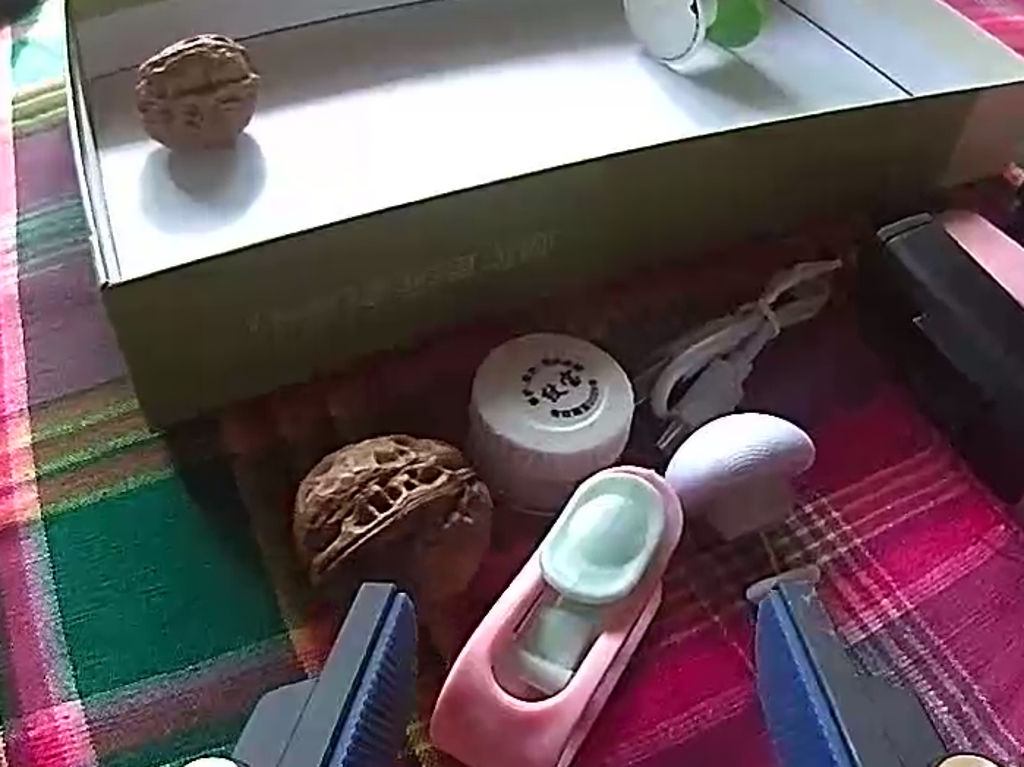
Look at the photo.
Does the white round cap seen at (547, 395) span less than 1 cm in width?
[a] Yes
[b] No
[b] No
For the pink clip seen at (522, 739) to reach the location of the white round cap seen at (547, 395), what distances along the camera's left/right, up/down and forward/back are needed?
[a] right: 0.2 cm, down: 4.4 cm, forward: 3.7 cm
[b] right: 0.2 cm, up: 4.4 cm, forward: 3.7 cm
[b] right: 0.2 cm, up: 4.4 cm, forward: 3.7 cm
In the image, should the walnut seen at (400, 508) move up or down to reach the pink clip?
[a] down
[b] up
[a] down
